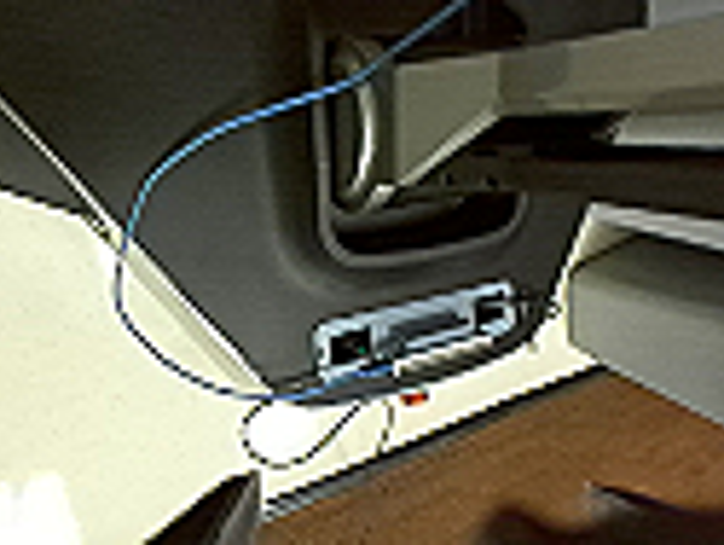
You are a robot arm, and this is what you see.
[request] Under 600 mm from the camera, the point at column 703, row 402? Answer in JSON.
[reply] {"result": false}
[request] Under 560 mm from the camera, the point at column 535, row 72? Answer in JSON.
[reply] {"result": true}
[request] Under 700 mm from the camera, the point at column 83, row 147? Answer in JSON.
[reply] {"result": true}
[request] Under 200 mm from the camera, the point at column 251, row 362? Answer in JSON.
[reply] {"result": false}
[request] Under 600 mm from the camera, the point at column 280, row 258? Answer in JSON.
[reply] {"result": true}
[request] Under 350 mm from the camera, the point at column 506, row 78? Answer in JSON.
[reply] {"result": true}
